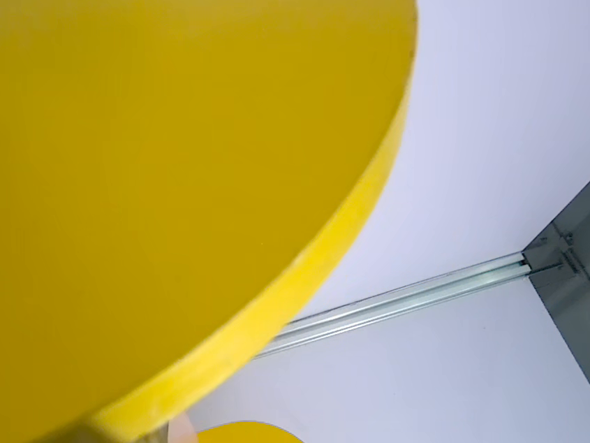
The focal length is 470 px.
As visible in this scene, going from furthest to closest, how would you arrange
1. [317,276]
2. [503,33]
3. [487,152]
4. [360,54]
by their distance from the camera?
[487,152]
[503,33]
[360,54]
[317,276]

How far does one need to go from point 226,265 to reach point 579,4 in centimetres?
42.5

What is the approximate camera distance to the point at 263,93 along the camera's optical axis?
3.51 inches

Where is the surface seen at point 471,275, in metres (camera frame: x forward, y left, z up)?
(0.806, -0.256, -0.083)

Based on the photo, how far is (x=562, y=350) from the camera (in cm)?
77.5

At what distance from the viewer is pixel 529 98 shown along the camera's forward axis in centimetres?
48.8

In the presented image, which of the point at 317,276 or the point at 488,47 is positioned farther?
the point at 488,47

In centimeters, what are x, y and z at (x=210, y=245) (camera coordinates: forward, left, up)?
(6.8, 1.3, -0.3)

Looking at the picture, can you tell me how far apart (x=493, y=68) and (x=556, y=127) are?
149mm

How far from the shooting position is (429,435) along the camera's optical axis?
0.709m

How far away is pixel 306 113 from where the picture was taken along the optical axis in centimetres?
8.4

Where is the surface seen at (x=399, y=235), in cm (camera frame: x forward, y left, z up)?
(63.2, -11.8, -2.0)

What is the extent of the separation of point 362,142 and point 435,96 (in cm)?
37.8

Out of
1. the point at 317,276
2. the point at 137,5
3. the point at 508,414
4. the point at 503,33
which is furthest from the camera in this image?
the point at 508,414

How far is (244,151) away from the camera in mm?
80

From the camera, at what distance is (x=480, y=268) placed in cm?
81.0

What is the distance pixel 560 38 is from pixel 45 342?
46.1cm

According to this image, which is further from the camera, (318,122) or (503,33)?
(503,33)

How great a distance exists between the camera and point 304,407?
0.719 metres

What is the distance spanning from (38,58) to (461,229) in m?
0.628

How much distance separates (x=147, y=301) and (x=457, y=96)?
1.392 ft

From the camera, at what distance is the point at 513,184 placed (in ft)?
2.024

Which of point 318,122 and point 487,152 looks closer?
point 318,122
